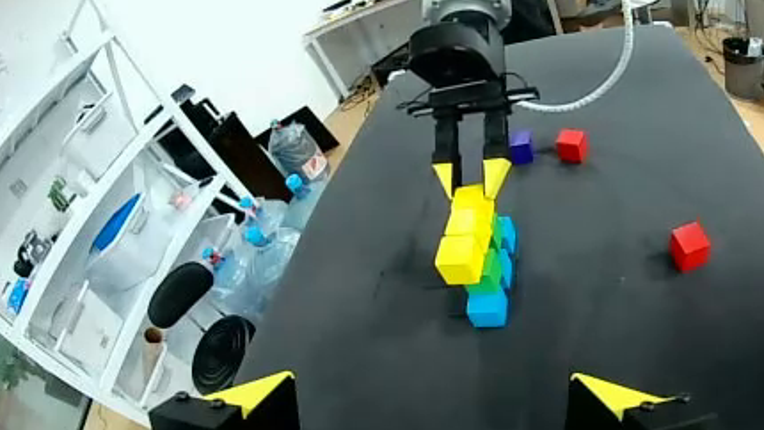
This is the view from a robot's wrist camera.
The yellow cube at (457, 256) width?
=> 0.038 metres.
what is distance of the red cube at (690, 247) to the camera
=> 0.279 metres.
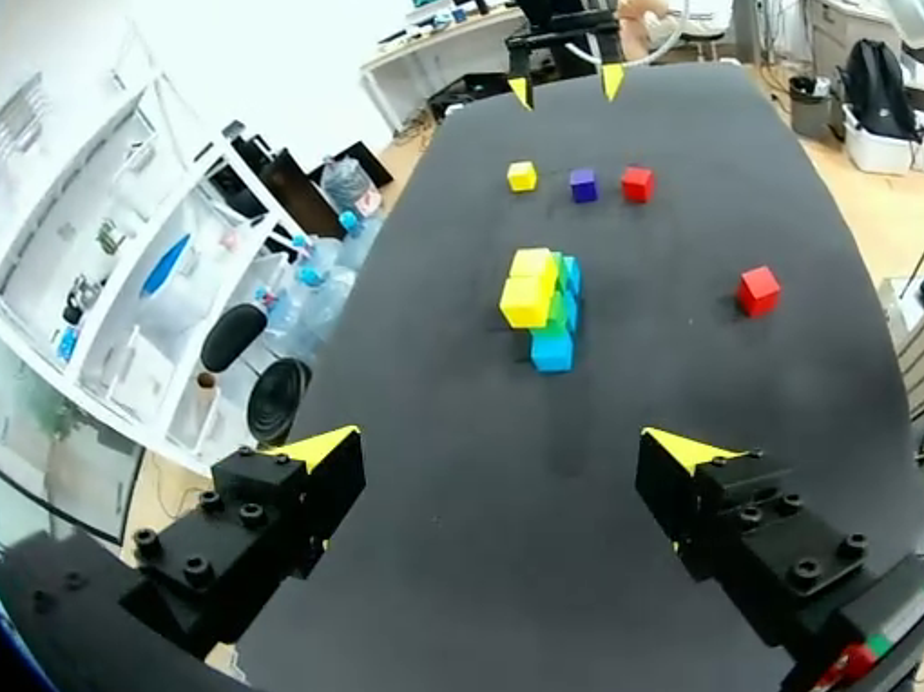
what is distance of the yellow cube at (526, 296) to the camera
=> 0.301 metres.
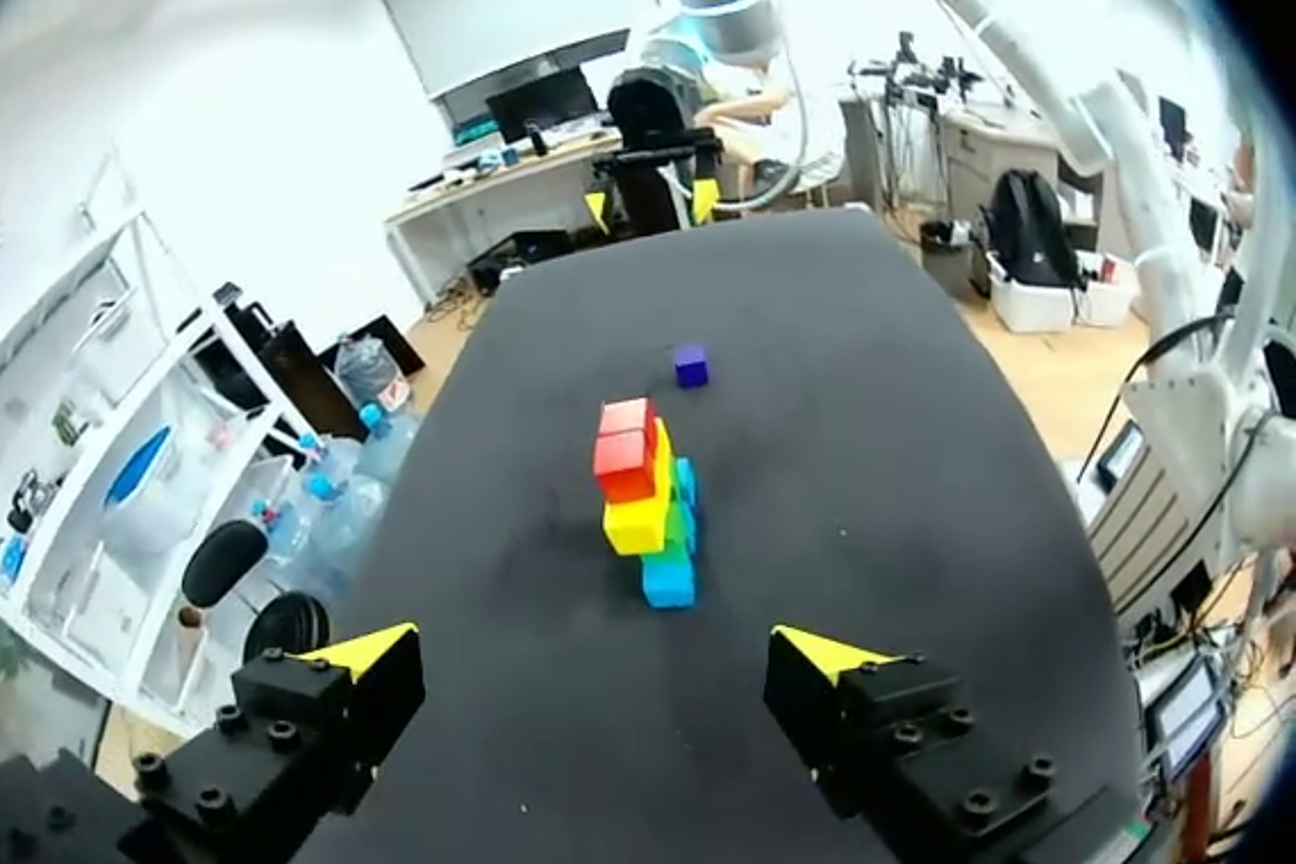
what is distance of the yellow cube at (637, 526) to the camera
=> 0.278 metres.
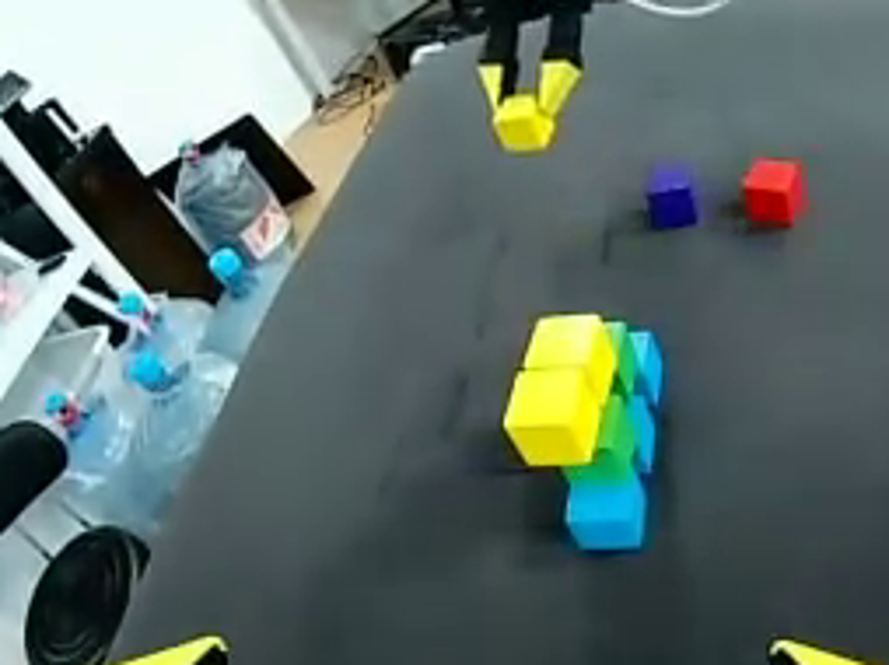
what is distance of the yellow cube at (554, 411) to the camera
=> 0.304 metres.
